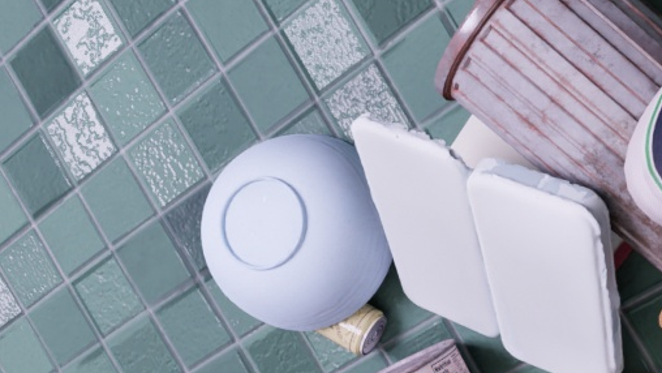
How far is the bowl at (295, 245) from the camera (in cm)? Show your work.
Endpoints: (295, 134), (295, 332)
True size: about 14.5 cm
Size in the image = 332 - 134 = 198 px
Focal length: about 1200 px
Depth = focal length * true size / size in the image = 1200 * 14.5 / 198 = 87.9 cm
